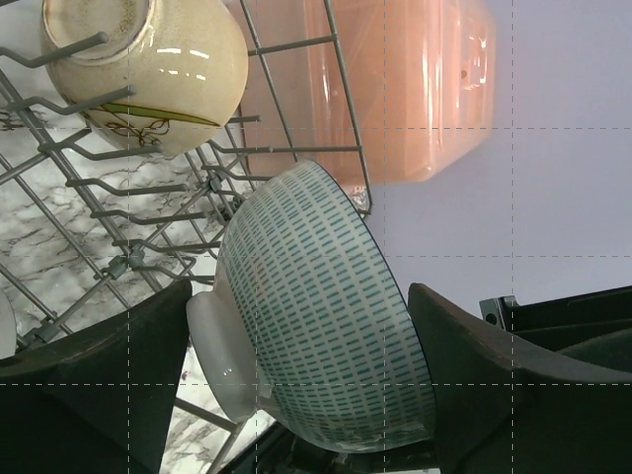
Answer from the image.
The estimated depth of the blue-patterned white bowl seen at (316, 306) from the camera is 4.3 inches.
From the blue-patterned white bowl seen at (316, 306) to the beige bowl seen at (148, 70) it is 6.2 inches.
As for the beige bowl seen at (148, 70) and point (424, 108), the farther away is point (424, 108).
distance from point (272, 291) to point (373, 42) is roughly 11.6 inches
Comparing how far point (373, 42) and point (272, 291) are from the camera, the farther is point (373, 42).
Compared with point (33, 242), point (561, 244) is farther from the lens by 15.0 inches.
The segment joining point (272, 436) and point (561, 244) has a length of 21.8 inches.
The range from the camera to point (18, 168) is 9.7 inches.
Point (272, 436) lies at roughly 20.7 inches from the camera.
